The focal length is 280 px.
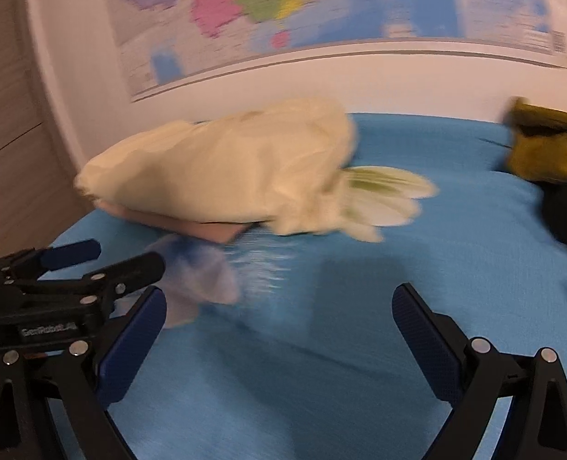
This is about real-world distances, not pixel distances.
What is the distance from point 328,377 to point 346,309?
0.054 metres

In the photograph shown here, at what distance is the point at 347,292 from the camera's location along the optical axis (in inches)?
8.12

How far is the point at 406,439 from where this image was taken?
111 millimetres

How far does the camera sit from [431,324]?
8.1 centimetres

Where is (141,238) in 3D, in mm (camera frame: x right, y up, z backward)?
(-179, -12, -330)

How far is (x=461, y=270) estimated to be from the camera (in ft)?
0.620

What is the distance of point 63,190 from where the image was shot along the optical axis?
1.114 metres

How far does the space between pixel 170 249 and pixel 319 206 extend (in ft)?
0.558

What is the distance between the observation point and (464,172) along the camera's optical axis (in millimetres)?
285

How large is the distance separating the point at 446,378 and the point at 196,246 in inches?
10.45

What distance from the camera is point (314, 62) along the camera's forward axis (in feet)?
1.219

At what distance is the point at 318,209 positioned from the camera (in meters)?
0.243

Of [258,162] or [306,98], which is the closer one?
[258,162]

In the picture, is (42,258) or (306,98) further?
(306,98)

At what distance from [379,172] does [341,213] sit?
9.3 cm

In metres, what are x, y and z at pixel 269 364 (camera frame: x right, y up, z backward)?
(-0.009, -0.088, -0.172)

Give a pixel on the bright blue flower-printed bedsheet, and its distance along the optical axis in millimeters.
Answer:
(322, 372), 160 millimeters

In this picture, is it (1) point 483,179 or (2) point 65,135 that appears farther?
(2) point 65,135
